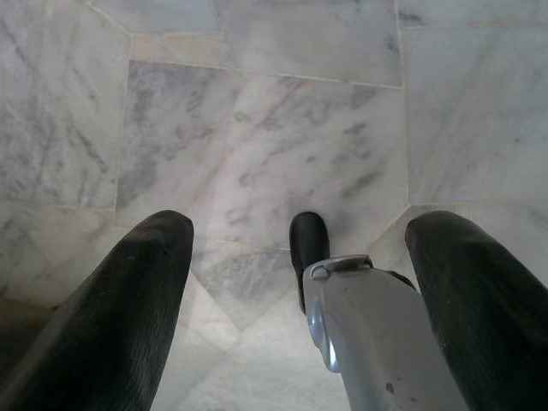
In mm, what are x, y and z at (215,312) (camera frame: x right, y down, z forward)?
(-112, 204, 657)

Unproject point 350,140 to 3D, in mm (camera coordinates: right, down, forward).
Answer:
(139, -118, 626)

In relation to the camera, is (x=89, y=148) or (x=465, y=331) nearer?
(x=465, y=331)

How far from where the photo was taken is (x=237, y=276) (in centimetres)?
65.0

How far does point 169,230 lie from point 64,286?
71.8 centimetres

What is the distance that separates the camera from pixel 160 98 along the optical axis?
638 mm

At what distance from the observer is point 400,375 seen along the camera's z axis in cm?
15.8

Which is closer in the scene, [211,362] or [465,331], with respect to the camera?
[465,331]

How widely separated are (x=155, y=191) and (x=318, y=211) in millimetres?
308

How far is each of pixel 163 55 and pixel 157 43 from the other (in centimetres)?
2.4

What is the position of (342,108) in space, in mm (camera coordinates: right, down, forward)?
(123, -177, 624)

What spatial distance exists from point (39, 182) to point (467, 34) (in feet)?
2.76

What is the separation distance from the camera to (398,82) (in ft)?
2.03

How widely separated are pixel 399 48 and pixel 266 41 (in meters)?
0.24

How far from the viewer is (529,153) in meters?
0.62

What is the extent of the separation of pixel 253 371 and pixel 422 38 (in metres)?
0.69

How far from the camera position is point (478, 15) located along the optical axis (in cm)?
61.0

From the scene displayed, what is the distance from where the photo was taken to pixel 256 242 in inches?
25.39

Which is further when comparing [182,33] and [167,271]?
[182,33]

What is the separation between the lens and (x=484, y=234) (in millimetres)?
84

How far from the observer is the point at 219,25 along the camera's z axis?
0.62 m
